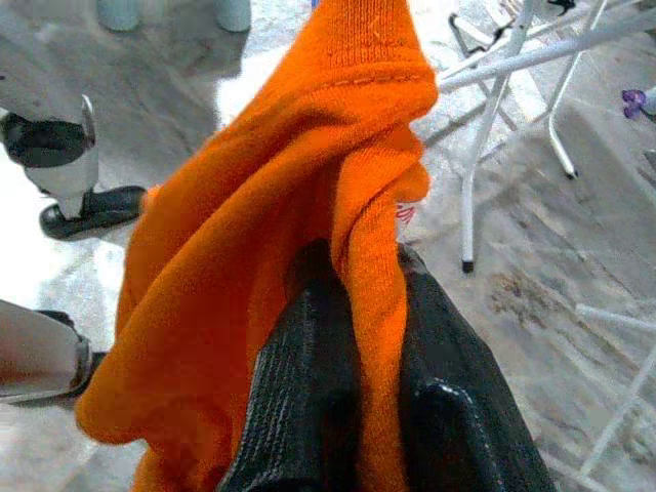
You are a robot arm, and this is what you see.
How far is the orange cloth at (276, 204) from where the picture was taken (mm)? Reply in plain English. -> 80 millimetres from the camera.
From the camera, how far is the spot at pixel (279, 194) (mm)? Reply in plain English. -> It's about 77 millimetres away.
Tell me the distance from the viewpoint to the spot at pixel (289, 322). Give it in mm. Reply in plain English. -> 62 millimetres or so.
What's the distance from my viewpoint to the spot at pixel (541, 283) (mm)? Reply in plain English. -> 1018 millimetres.
